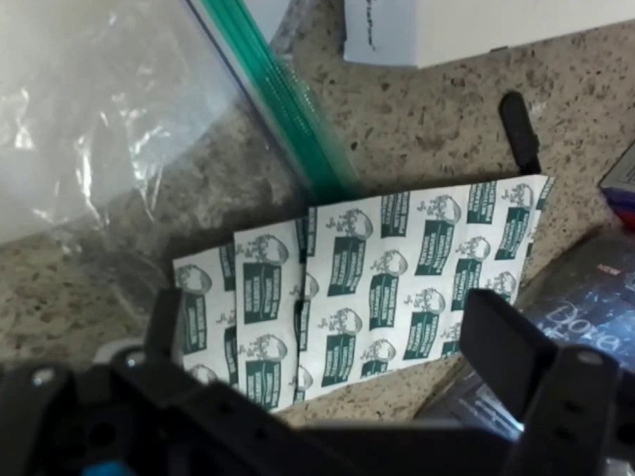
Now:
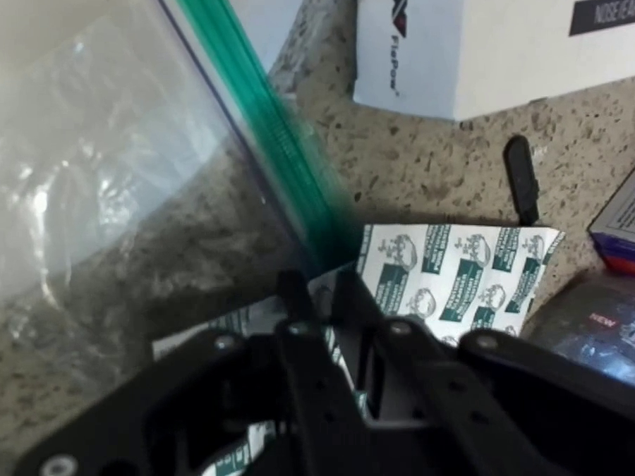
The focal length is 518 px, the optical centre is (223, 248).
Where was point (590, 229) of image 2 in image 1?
[601, 185]
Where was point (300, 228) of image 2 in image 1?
[300, 171]
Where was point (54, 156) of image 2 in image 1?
[95, 107]
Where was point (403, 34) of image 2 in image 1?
out of view
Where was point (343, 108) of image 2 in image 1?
[335, 66]
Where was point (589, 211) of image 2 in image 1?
[599, 167]
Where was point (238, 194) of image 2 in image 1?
[245, 140]
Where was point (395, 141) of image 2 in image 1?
[387, 96]
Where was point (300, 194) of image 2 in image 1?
[300, 142]
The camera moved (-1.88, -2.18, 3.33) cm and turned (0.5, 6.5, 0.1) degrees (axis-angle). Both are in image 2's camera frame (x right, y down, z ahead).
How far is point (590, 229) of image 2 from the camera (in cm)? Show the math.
Same point in image 1: (601, 185)
Lens distortion: small
Corrected for the turn = (601, 185) rotated by (-0.5, -6.5, -0.1) degrees = (517, 193)
Disparity in x = 517 - 590 = -73 px
Pixels from centre = 517 - 223 = 294 px
Depth = (focal length * move right - pixels from centre * move ahead) / disparity = (518 * (-1.88) - 294 * 3.33) / (-73) = (-973.84 - 979.02) / (-73) = -1952.86 / (-73) = 26.8 cm
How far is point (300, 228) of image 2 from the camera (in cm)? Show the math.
Same point in image 1: (300, 171)
Lens distortion: small
Corrected for the turn = (300, 171) rotated by (-0.5, -6.5, -0.1) degrees = (240, 176)
Disparity in x = 240 - 300 = -60 px
Pixels from centre = 240 - 223 = 17 px
Depth = (focal length * move right - pixels from centre * move ahead) / disparity = (518 * (-1.88) - 17 * 3.33) / (-60) = (-973.84 - 56.61) / (-60) = -1030.45 / (-60) = 17.2 cm
